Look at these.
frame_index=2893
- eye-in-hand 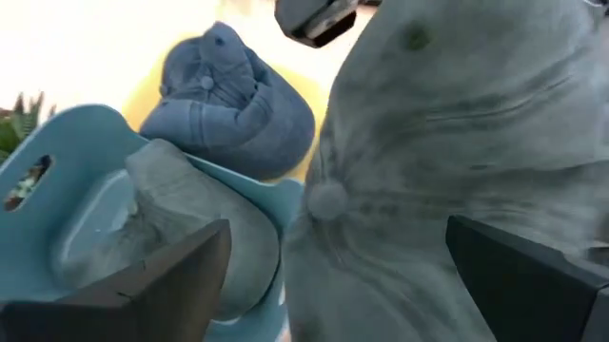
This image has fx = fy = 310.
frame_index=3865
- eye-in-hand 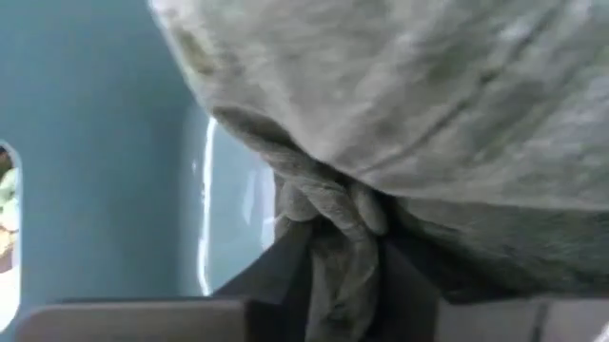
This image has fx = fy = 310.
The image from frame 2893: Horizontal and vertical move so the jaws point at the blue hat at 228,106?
left by 10 cm and up by 1 cm
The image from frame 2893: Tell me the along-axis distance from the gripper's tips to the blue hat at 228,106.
27 cm
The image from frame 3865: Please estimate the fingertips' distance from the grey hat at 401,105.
6 cm
